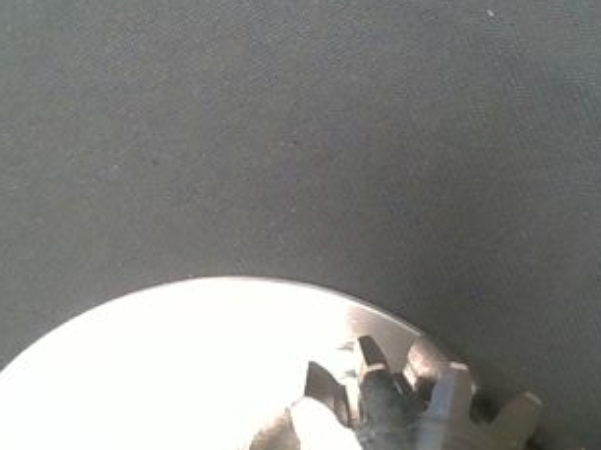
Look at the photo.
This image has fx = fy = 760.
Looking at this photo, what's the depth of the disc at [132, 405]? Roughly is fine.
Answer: 15cm
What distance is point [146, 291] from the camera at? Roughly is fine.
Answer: 15cm
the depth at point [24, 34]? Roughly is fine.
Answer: 15cm
